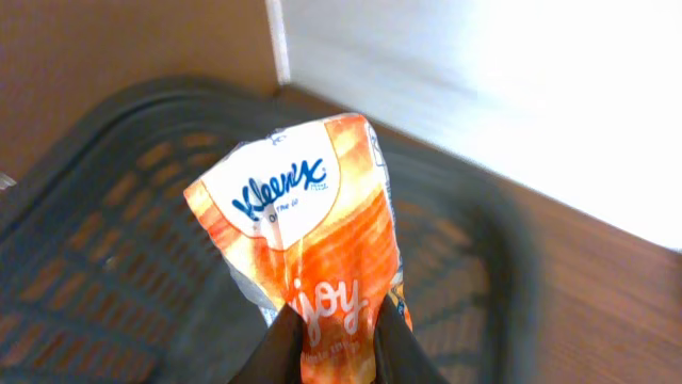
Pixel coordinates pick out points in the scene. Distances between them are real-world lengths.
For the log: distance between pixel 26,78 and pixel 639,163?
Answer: 26.9 in
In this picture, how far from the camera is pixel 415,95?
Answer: 21.7 in
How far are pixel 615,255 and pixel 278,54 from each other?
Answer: 25.2 in
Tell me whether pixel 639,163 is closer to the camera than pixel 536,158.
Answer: Yes
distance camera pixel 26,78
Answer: 11.1 in
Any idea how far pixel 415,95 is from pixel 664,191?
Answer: 14.5 in
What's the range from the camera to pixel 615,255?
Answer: 20.5 in
